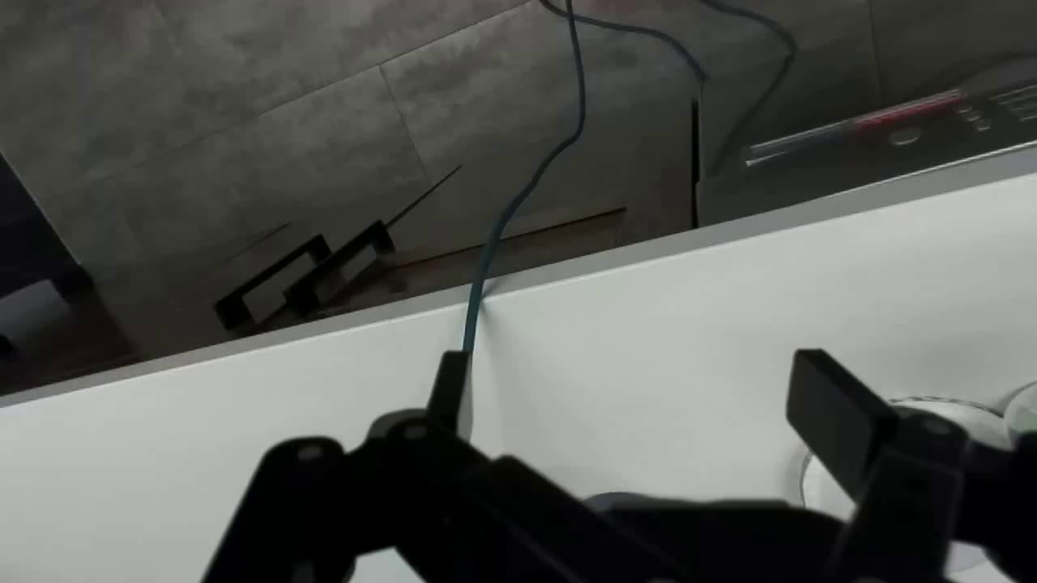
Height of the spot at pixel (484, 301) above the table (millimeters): 0
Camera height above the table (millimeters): 384
